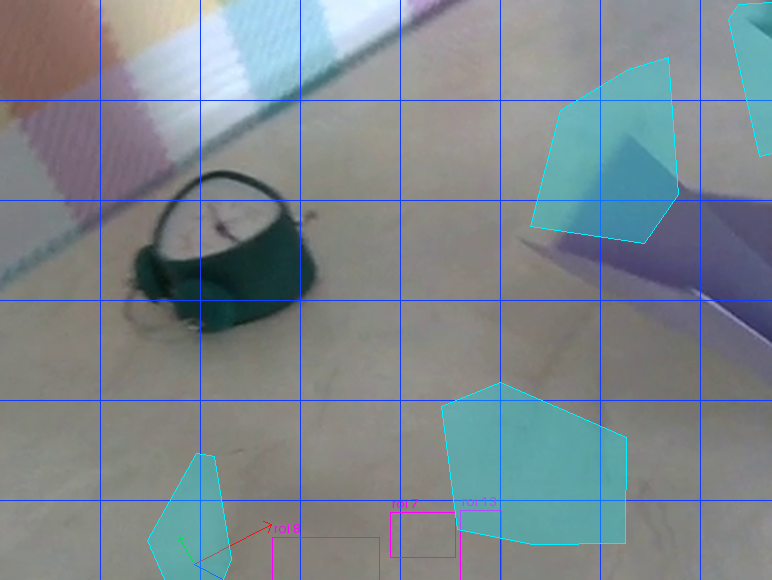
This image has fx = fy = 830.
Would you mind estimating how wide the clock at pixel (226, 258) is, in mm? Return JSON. {"value_mm": 95}
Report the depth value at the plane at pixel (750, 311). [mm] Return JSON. {"value_mm": 281}
